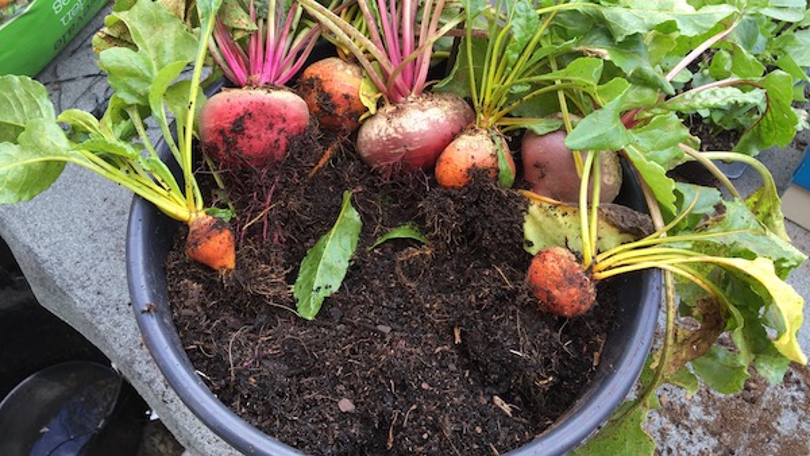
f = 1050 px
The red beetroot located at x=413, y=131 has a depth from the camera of 0.751 m.
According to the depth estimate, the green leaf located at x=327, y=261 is 0.725 m from the camera.
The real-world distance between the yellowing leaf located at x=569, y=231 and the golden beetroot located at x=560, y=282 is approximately 0.054 m.
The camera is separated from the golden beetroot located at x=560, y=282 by 0.688 m.
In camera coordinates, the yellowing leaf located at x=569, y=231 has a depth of 0.729 m.
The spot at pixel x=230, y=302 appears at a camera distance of 0.722 m.
